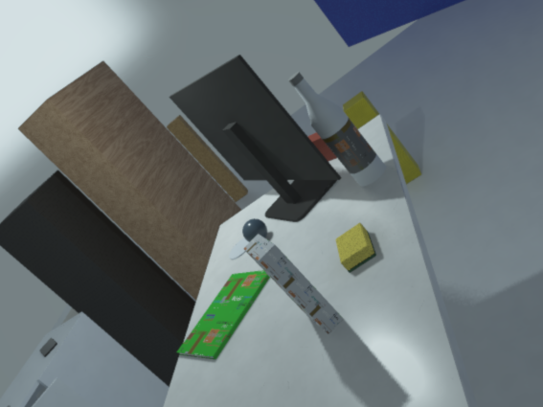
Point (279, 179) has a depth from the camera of 1.40 metres.
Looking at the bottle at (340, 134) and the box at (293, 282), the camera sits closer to the box.
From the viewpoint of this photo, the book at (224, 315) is 1.21 metres away.
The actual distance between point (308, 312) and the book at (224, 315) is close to 0.36 metres.
